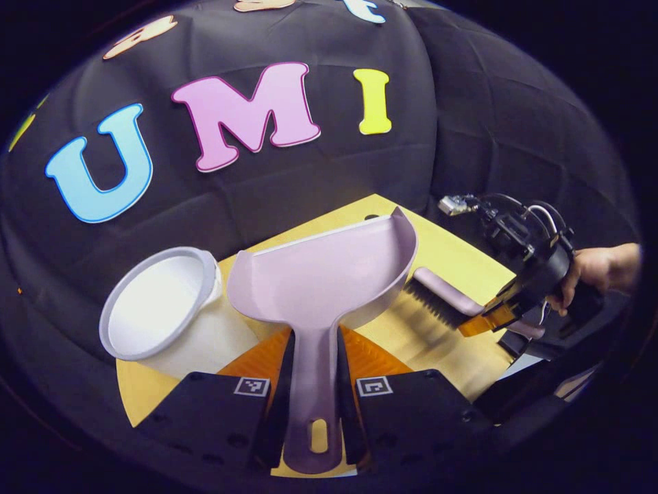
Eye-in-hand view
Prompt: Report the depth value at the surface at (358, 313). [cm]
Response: Maybe 14.9cm.

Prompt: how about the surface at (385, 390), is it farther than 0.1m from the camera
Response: no

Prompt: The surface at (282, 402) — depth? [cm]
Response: Around 6.9cm.

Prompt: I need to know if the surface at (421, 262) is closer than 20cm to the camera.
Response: no

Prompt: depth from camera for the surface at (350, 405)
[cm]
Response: 6.3cm or so.

